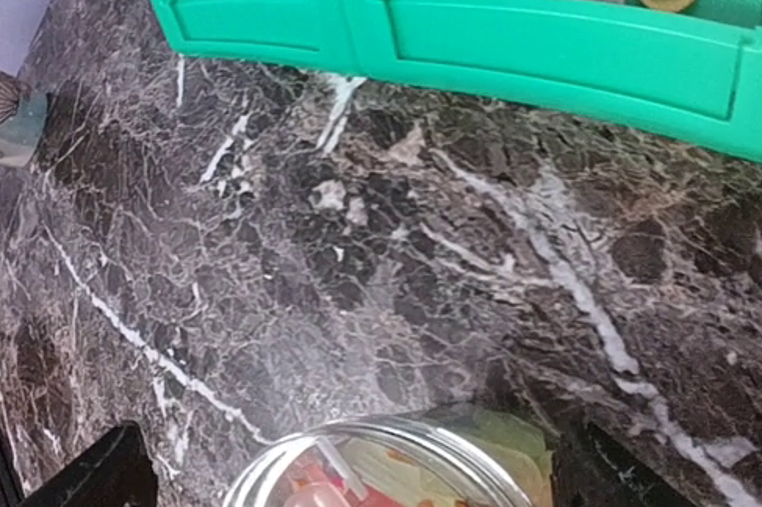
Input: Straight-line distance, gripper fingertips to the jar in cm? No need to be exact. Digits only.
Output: 2
